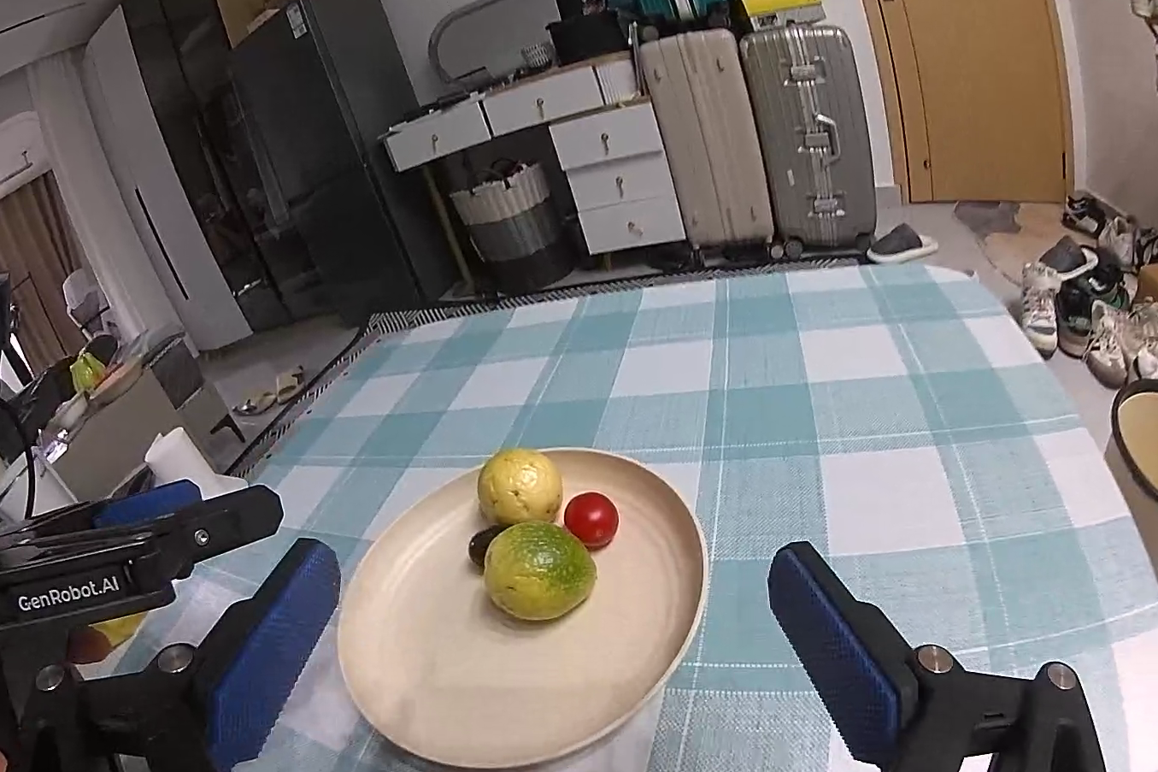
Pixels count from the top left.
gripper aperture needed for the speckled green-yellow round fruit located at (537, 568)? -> 0.052 m
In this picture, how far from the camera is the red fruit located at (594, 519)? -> 0.280 m
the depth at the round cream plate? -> 0.238 m
